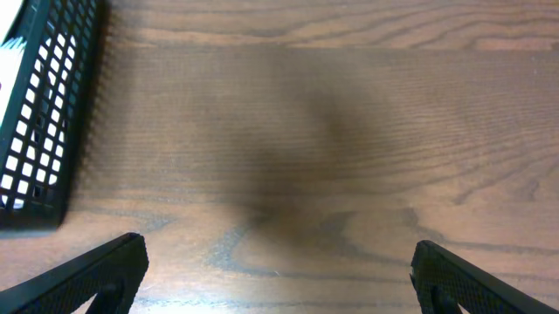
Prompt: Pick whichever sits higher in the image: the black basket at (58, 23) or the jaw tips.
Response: The black basket at (58, 23)

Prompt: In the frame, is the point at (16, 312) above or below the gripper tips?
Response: Below

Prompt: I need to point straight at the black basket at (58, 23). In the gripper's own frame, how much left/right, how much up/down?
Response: Left by 177 millimetres, up by 75 millimetres

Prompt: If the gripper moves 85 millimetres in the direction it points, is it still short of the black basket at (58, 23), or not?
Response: Yes

